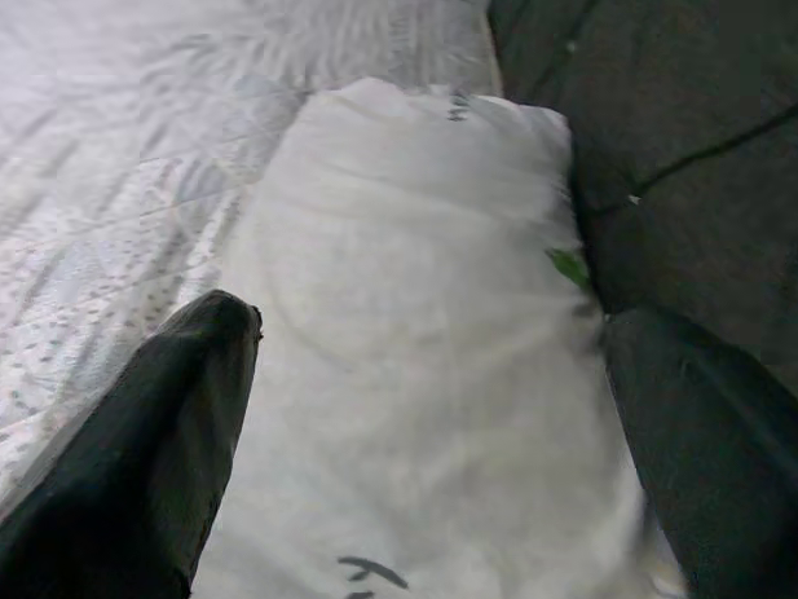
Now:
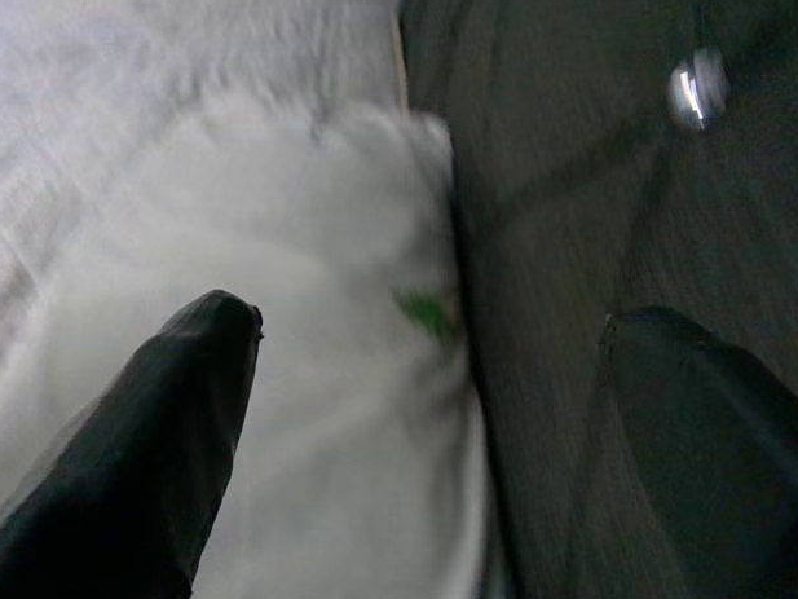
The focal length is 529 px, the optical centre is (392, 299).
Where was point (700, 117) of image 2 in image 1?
out of view
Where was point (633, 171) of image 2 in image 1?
out of view
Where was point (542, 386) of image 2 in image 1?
[701, 316]
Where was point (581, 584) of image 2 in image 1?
hidden
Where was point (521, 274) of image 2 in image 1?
[672, 229]
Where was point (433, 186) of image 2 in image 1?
[559, 165]
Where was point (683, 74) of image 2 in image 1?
out of view
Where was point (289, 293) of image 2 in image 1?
[463, 240]
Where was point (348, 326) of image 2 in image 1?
[514, 269]
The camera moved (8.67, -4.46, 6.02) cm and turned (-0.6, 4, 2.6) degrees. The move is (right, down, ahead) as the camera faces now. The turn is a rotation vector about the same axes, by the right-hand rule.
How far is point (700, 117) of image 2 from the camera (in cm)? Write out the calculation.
In image 1: out of view, so can't triangulate
Depth ≈ 17.0 cm
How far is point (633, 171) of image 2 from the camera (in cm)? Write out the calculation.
In image 1: out of view, so can't triangulate
Depth ≈ 20.5 cm
